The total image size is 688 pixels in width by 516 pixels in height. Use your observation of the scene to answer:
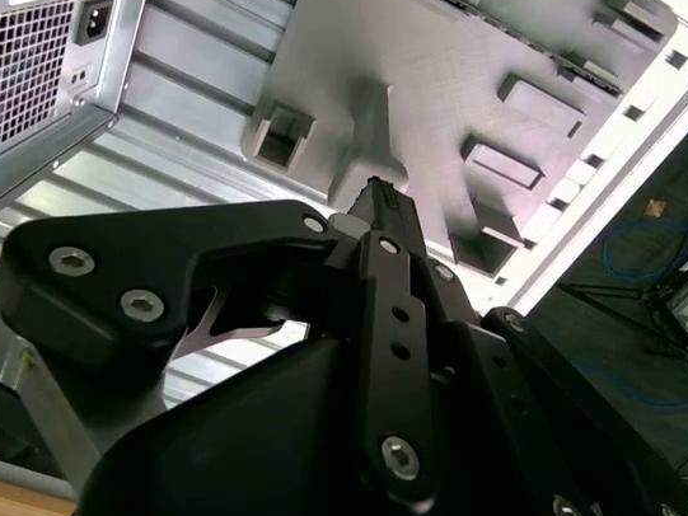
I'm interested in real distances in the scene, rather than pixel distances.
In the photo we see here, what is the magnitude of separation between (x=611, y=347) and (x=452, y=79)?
1.469 m

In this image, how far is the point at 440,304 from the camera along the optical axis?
11.6 centimetres

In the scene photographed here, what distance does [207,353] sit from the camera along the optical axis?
0.481m

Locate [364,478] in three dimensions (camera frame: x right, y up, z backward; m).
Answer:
(0.002, -0.027, -0.062)

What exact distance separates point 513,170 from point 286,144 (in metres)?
0.158

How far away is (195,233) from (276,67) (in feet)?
0.857

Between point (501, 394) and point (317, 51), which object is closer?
point (501, 394)

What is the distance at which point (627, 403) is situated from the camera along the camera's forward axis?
5.488 feet

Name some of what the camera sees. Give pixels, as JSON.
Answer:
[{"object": "blue cable", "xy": [673, 238]}]

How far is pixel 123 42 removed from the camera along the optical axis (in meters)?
0.318

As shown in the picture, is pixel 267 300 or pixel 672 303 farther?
pixel 672 303

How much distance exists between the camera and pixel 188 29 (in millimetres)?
322

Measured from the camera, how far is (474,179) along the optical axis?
363mm

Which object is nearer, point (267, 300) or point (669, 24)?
point (267, 300)

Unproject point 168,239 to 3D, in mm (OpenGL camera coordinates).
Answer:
(-32, 3, -91)

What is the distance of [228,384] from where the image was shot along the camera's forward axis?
74 mm

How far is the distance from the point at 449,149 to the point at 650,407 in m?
1.738

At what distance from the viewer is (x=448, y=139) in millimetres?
347
